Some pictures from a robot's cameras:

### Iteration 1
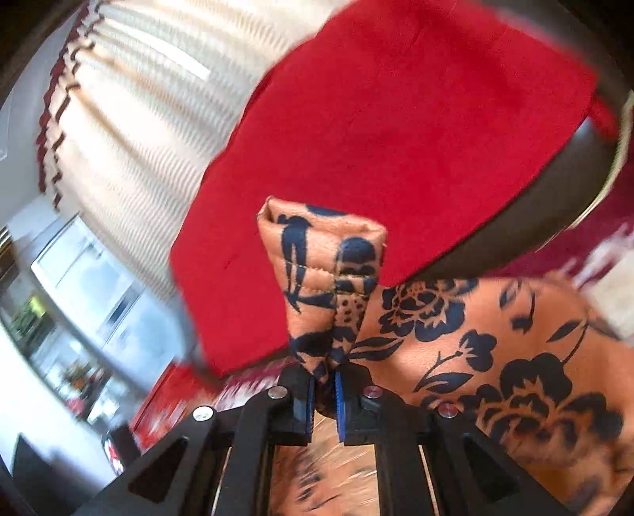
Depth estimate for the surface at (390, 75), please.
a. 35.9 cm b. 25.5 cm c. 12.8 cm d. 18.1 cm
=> b.
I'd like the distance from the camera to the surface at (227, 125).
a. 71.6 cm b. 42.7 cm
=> a.
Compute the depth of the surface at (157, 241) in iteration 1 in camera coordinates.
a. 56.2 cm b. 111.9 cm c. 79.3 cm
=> b.

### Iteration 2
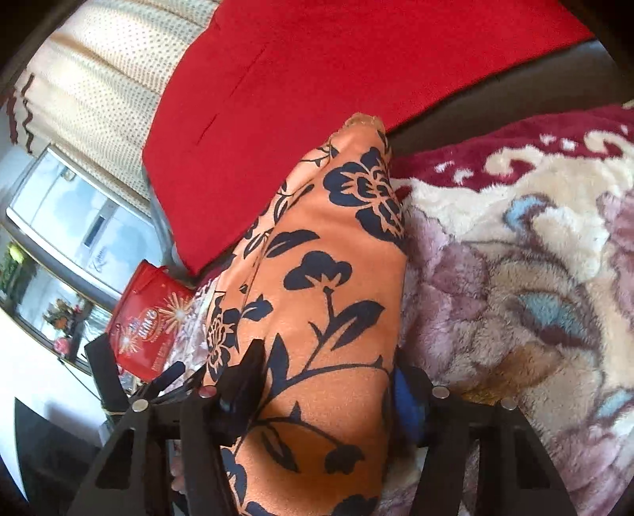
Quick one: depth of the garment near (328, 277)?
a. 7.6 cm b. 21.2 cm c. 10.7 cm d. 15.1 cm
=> c.
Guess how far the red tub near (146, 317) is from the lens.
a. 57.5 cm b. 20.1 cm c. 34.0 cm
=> a.

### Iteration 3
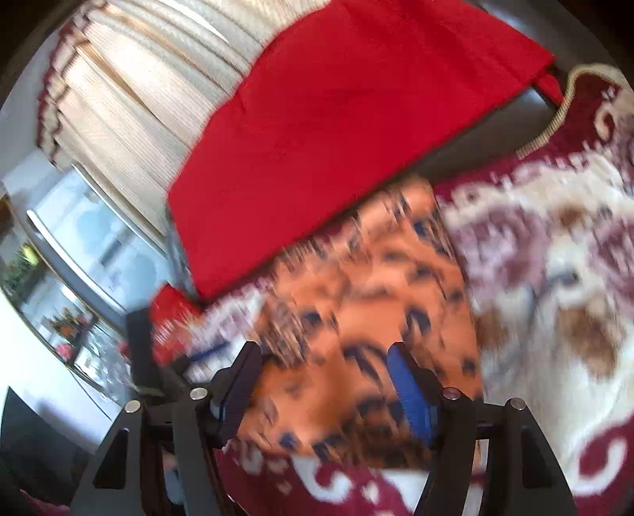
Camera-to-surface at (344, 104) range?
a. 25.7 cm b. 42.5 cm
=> b.
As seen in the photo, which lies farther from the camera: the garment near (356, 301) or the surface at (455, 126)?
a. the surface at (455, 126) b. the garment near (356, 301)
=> a.
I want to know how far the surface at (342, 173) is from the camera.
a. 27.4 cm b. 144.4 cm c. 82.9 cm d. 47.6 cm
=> d.
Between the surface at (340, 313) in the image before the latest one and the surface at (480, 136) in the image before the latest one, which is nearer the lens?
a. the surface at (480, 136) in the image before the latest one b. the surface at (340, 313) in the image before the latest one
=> b.
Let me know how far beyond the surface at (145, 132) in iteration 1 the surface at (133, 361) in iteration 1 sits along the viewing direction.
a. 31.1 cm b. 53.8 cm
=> a.
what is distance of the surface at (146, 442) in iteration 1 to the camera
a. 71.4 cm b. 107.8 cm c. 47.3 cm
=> c.
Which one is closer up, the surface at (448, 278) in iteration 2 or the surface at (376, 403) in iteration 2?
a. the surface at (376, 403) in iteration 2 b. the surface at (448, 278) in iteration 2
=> a.
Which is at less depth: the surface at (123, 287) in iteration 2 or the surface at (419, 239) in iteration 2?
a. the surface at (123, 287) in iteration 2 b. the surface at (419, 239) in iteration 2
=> b.
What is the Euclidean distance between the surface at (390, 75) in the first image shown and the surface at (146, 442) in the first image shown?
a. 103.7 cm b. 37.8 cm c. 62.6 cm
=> a.
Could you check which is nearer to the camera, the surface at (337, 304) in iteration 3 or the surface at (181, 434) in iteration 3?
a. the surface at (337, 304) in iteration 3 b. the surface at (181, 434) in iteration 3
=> b.
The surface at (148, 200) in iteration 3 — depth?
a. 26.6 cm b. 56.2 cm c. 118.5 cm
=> c.
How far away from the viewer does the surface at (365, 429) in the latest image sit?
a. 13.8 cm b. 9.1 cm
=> a.
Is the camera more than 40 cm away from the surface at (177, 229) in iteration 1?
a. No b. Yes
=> b.
